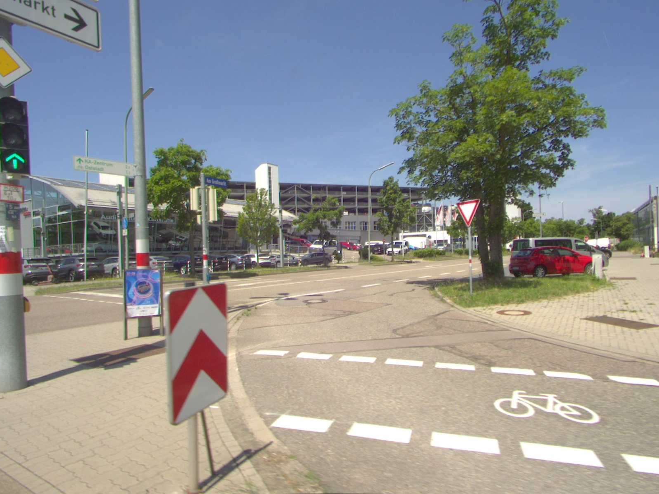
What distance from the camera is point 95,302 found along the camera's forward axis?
531 inches

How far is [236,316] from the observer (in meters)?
9.95

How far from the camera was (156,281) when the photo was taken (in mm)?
7726

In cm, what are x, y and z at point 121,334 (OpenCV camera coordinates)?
(-407, 165, 791)

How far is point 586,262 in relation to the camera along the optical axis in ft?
60.7

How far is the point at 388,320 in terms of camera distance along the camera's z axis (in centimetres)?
921

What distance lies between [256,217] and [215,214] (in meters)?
25.5

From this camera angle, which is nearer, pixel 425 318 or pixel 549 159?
pixel 425 318

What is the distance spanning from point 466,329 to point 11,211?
196ft

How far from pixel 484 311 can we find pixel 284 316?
504 cm

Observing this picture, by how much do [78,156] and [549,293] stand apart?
12.2m

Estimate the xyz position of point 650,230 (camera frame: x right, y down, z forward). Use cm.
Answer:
(4875, -245, 6129)

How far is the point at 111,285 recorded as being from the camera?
2000cm

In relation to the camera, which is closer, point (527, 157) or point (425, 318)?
point (425, 318)

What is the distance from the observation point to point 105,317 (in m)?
10.2

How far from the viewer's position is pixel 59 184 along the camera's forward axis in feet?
140

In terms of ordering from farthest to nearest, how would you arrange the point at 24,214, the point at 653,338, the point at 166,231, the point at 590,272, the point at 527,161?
the point at 166,231 → the point at 24,214 → the point at 590,272 → the point at 527,161 → the point at 653,338

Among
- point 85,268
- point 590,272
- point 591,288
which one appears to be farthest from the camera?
point 85,268

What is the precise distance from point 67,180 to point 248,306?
4478cm

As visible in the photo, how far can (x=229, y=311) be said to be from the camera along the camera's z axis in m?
10.9

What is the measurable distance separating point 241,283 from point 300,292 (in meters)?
5.61

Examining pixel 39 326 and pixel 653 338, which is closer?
pixel 653 338

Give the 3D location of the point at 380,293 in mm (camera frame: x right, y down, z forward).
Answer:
(1910, 1677, 15151)
